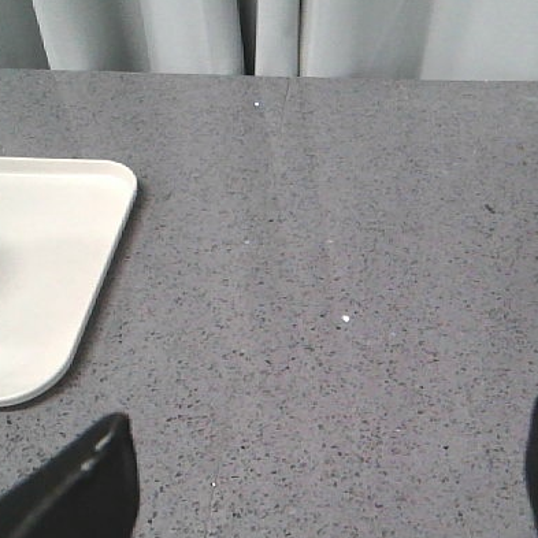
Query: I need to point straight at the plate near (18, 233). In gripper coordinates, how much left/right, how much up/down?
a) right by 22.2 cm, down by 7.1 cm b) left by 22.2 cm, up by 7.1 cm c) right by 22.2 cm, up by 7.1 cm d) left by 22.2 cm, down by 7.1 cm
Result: d) left by 22.2 cm, down by 7.1 cm
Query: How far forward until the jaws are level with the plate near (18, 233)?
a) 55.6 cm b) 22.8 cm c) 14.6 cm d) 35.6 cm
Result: d) 35.6 cm
